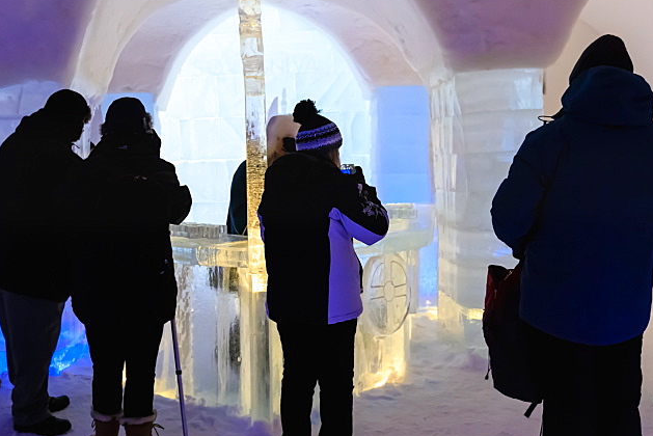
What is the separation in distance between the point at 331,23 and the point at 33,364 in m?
6.48

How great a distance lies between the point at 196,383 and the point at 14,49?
234 cm

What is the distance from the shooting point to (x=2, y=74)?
12.7 feet

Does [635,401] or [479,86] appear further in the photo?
[479,86]

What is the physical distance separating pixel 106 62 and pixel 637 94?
378 centimetres

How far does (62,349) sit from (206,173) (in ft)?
20.8

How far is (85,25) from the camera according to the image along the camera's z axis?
3833mm

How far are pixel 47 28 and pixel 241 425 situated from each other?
260cm

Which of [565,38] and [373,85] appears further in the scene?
[373,85]

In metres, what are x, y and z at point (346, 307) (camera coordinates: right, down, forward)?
(0.07, 0.33, 2.39)

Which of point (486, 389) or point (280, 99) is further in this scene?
point (280, 99)

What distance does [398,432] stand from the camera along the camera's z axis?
319cm

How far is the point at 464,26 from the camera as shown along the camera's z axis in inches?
162

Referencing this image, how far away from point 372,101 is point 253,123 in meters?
6.29

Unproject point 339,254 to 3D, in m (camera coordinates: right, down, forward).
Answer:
(0.05, 0.14, 2.39)

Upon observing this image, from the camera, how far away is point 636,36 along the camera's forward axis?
312 inches

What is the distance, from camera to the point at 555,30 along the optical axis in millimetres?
4087

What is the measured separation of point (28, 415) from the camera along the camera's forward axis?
3016mm

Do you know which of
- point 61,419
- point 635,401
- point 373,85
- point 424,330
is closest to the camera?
point 635,401

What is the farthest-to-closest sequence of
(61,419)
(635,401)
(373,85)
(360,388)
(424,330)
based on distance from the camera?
(373,85) → (424,330) → (360,388) → (61,419) → (635,401)

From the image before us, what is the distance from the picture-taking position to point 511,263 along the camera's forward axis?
4339 mm

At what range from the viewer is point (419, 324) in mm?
5351

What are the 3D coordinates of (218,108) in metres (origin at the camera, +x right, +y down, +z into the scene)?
(-1.74, -1.76, 10.13)
